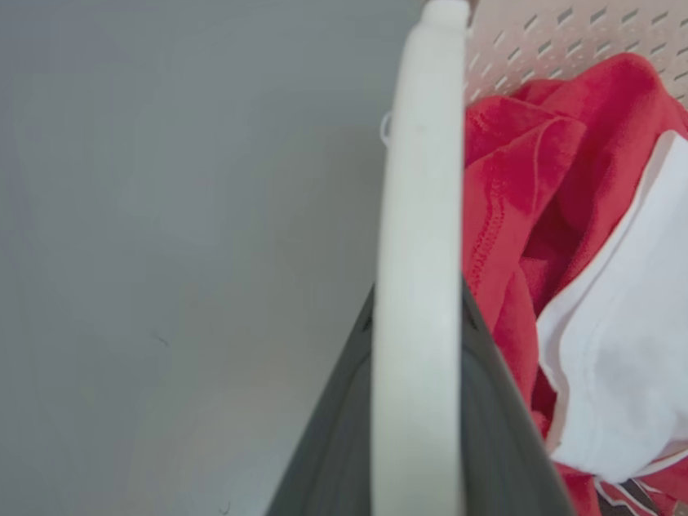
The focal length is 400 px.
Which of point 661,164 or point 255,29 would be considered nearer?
point 661,164

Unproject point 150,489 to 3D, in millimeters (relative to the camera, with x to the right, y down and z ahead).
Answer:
(-90, 109, 200)

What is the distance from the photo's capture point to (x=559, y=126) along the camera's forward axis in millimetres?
112

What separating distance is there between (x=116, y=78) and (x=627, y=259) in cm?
24.5

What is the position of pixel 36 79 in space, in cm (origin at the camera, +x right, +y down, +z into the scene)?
(-15.3, -8.9, 21.4)

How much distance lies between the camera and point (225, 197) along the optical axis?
0.209 metres

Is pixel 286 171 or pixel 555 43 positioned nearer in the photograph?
pixel 555 43

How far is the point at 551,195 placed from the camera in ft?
0.372

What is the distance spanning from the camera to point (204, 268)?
20.6cm

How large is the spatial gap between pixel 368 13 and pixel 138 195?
15.4 cm

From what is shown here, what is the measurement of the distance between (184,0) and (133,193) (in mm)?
106

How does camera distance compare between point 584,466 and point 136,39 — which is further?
point 136,39

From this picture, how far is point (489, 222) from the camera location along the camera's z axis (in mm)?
109

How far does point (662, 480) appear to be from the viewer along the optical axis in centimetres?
14.3

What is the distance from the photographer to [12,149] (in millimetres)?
211

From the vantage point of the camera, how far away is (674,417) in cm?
12.6

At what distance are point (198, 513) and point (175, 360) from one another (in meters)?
0.073

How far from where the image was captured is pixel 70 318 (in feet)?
0.674

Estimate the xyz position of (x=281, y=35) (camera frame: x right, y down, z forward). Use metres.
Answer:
(-0.033, -0.119, 0.215)

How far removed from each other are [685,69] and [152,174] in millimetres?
246
